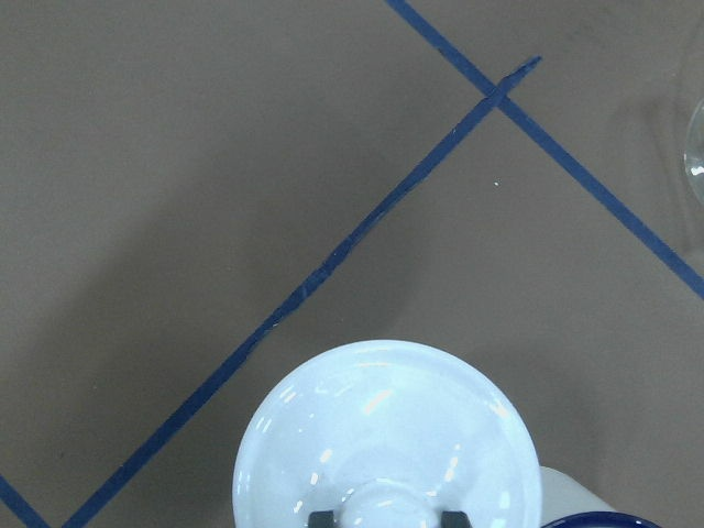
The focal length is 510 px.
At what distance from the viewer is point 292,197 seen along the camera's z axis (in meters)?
0.327

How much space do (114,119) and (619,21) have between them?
0.339 meters

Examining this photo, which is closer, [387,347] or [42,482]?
[387,347]

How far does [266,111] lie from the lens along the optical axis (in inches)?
13.06

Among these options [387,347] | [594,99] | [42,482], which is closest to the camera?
[387,347]

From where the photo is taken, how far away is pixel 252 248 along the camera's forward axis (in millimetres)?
324

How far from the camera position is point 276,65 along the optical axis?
0.334m

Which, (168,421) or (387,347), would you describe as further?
(168,421)

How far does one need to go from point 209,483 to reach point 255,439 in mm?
155

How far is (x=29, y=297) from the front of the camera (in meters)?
0.318

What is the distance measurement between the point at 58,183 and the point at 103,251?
0.053 metres

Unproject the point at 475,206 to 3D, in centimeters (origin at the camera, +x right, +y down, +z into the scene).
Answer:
(7.9, -3.9, 32.9)

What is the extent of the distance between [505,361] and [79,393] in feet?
0.867

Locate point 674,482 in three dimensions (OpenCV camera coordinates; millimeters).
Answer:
(201, 134, 317)

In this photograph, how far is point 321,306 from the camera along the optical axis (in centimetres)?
32.2

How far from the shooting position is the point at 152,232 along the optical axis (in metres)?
0.323

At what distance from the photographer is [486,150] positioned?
0.332 meters

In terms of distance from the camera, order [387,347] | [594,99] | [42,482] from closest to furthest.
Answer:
[387,347]
[42,482]
[594,99]

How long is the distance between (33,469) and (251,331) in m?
0.155

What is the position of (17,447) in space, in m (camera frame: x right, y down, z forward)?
(-0.205, 0.110, 0.310)

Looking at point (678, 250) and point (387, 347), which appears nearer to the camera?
point (387, 347)

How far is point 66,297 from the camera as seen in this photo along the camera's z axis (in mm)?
319

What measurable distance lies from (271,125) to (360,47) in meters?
0.078
